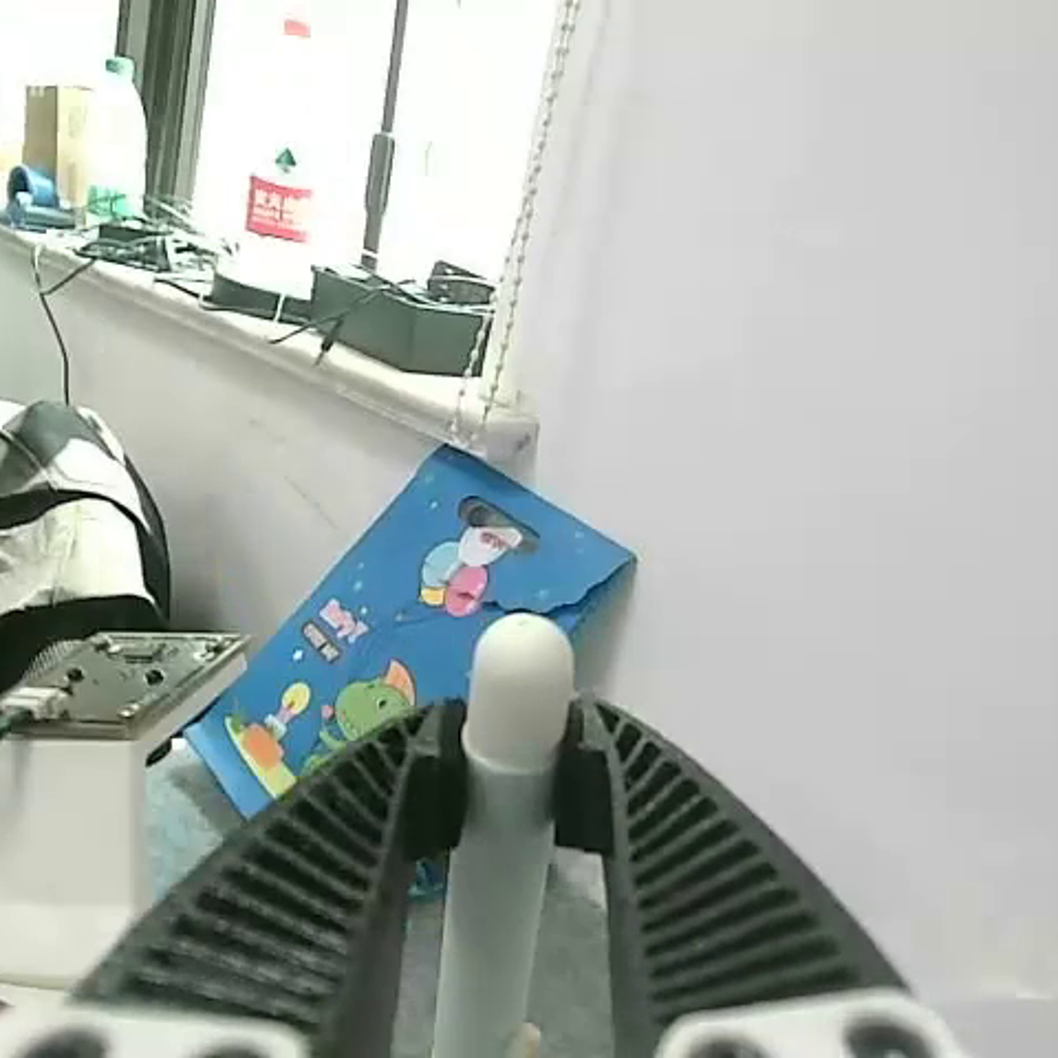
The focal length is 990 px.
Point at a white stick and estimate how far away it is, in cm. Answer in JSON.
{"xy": [505, 893], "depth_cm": 13.4}
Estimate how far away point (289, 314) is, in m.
0.88
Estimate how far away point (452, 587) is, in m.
0.64
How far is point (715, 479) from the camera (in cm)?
55.9
